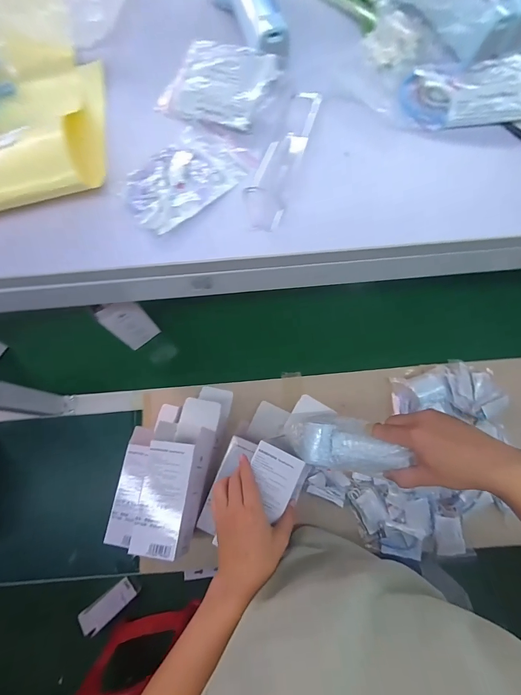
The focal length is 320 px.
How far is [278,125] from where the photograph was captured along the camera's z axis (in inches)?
10.57

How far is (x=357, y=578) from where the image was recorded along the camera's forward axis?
1.204ft

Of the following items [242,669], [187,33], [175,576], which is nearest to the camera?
[242,669]

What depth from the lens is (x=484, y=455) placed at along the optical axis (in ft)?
1.131

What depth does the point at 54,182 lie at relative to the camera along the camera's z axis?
0.221 meters

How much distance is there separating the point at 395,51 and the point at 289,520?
0.524 m

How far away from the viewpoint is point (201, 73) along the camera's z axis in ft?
0.900

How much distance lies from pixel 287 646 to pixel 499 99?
49.2cm

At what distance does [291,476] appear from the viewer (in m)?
0.457

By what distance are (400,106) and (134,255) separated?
0.256 m

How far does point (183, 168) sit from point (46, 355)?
29.76 inches

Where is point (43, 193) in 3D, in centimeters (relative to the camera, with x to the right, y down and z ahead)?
(-15.0, -10.6, 22.4)

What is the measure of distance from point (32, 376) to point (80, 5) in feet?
2.542

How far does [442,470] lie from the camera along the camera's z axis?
35.7cm

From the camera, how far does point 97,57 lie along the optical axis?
30.9 centimetres

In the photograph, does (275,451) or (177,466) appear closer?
(275,451)

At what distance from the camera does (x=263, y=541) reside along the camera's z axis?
1.342ft

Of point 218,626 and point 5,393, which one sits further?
point 5,393

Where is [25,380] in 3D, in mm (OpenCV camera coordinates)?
(-590, 83, 814)

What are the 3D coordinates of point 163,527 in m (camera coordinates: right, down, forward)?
(-0.145, 0.270, 0.488)

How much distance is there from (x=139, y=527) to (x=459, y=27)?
2.245ft

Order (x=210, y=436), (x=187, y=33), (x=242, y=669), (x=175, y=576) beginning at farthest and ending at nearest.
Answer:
(x=175, y=576) → (x=210, y=436) → (x=187, y=33) → (x=242, y=669)
